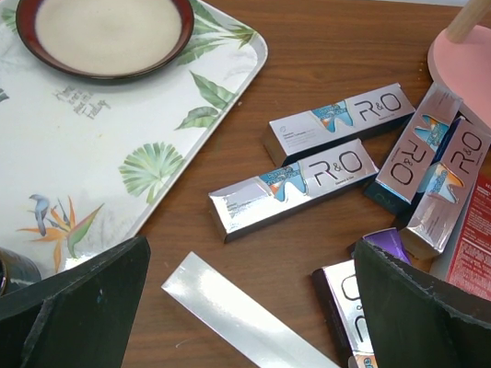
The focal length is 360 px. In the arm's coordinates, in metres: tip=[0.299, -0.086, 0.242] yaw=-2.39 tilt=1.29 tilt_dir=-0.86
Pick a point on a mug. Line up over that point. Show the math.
Mug: at (3, 262)
Going straight down, the gripper lands at: (226, 303)
Error right in the picture ≈ -0.164 m
Error up in the picture ≈ 0.021 m
Picture right, in the arm's axes = (cos(yaw), sin(yaw)) = (cos(-2.39), sin(-2.39)) = (-0.731, -0.683)
Picture up, in the arm's axes = (-sin(yaw), cos(yaw)) = (0.683, -0.731)
Move = error right × picture right + error up × picture up = -0.164 × (-0.731, -0.683) + 0.021 × (0.683, -0.731) = (0.134, 0.097) m
Goal = tip + move = (0.299, -0.086) + (0.134, 0.097) = (0.433, 0.011) m
Length of the move = √(0.134² + 0.097²) = 0.165 m
Already lined up (within 0.02 m)? 0.165 ≥ 0.02, so no
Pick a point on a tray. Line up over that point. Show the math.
Tray: at (76, 157)
Going straight down, the gripper lands at: (226, 303)
Error right in the picture ≈ -0.164 m
Error up in the picture ≈ 0.152 m
Picture right, in the arm's axes = (cos(yaw), sin(yaw)) = (cos(-2.39), sin(-2.39)) = (-0.731, -0.683)
Picture up, in the arm's axes = (-sin(yaw), cos(yaw)) = (0.683, -0.731)
Move = error right × picture right + error up × picture up = -0.164 × (-0.731, -0.683) + 0.152 × (0.683, -0.731) = (0.224, 0.001) m
Goal = tip + move = (0.299, -0.086) + (0.224, 0.001) = (0.523, -0.085) m
Length of the move = √(0.224² + 0.001²) = 0.224 m
Already lined up (within 0.02 m)? 0.224 ≥ 0.02, so no
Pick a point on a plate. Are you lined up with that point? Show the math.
Plate: at (97, 21)
Going straight down, the gripper lands at: (226, 303)
Error right in the picture ≈ -0.176 m
Error up in the picture ≈ 0.339 m
Picture right, in the arm's axes = (cos(yaw), sin(yaw)) = (cos(-2.39), sin(-2.39)) = (-0.731, -0.683)
Picture up, in the arm's axes = (-sin(yaw), cos(yaw)) = (0.683, -0.731)
Move = error right × picture right + error up × picture up = -0.176 × (-0.731, -0.683) + 0.339 × (0.683, -0.731) = (0.360, -0.128) m
Goal = tip + move = (0.299, -0.086) + (0.360, -0.128) = (0.659, -0.214) m
Length of the move = √(0.360² + (-0.128)²) = 0.382 m
Lined up (within 0.02 m)? 0.382 ≥ 0.02, so no
